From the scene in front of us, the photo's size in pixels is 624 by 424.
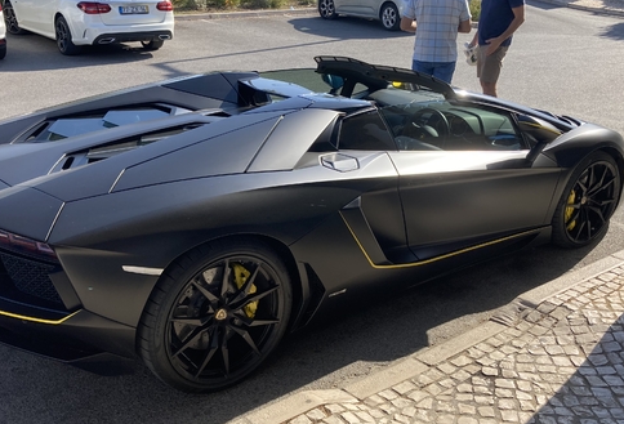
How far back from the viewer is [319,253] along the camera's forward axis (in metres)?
3.46

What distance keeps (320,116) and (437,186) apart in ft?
2.46

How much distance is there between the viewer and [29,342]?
306cm

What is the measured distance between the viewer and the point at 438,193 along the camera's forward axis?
3990mm

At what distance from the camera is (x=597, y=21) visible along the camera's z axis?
19752 mm

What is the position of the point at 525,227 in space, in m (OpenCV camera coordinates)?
(1.30, 0.09, 4.61)

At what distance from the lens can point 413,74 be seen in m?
4.49

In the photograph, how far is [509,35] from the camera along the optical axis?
7.98m

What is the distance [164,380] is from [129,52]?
10.8 meters

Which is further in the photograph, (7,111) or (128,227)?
(7,111)

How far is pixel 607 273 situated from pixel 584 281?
23 cm

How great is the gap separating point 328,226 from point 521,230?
1.64 metres

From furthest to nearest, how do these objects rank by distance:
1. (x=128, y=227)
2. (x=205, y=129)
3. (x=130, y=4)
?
(x=130, y=4) → (x=205, y=129) → (x=128, y=227)

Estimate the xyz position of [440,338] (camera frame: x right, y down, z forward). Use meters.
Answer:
(0.69, 0.68, 4.05)

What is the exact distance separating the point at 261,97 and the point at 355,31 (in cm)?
1273

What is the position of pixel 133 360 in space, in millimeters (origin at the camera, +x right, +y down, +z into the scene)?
(-753, 625, 3118)

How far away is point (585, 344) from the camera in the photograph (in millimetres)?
3817

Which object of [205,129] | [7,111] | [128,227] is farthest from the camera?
[7,111]

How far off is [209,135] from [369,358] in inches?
54.9

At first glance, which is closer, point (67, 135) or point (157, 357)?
point (157, 357)

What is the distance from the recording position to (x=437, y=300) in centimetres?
449

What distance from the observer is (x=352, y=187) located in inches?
141

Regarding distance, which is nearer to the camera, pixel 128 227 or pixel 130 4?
pixel 128 227
